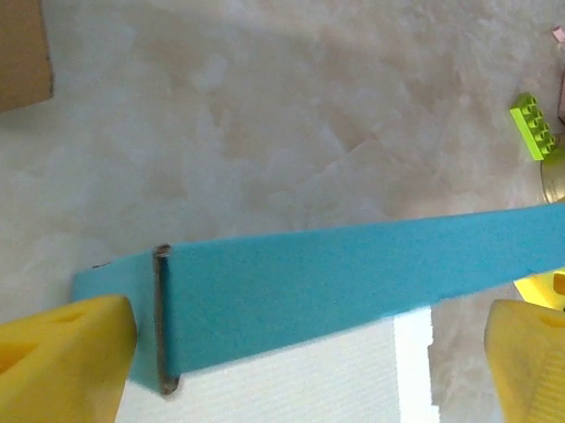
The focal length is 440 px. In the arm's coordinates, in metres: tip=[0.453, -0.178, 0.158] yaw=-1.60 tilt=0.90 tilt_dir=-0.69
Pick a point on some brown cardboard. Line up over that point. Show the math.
Brown cardboard: at (6, 66)
Where the gripper would land: (287, 315)
Error right in the picture ≈ -0.059 m
Error up in the picture ≈ 0.082 m
Picture right, in the arm's axes = (cos(yaw), sin(yaw)) = (cos(-1.60), sin(-1.60)) = (-0.029, -1.000)
Picture up, in the arm's axes = (-sin(yaw), cos(yaw)) = (1.000, -0.029)
Move = error right * picture right + error up * picture up = -0.059 * (-0.029, -1.000) + 0.082 * (1.000, -0.029) = (0.084, 0.057) m
New position = tip + move = (0.453, -0.178) + (0.084, 0.057) = (0.537, -0.121) m
Length of the move = sqrt(0.084^2 + 0.057^2) = 0.102 m
Lined up already (within 0.02 m)? 0.102 >= 0.02, so no
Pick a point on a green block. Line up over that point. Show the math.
Green block: at (541, 141)
Where the gripper would land: (287, 315)
Error right in the picture ≈ 0.382 m
Error up in the picture ≈ 0.126 m
Picture right, in the arm's axes = (cos(yaw), sin(yaw)) = (cos(-1.60), sin(-1.60)) = (-0.029, -1.000)
Picture up, in the arm's axes = (-sin(yaw), cos(yaw)) = (1.000, -0.029)
Move = error right * picture right + error up * picture up = 0.382 * (-0.029, -1.000) + 0.126 * (1.000, -0.029) = (0.115, -0.386) m
New position = tip + move = (0.453, -0.178) + (0.115, -0.386) = (0.568, -0.564) m
Length of the move = sqrt(0.115^2 + (-0.386)^2) = 0.403 m
Lined up already (within 0.02 m)? 0.403 >= 0.02, so no
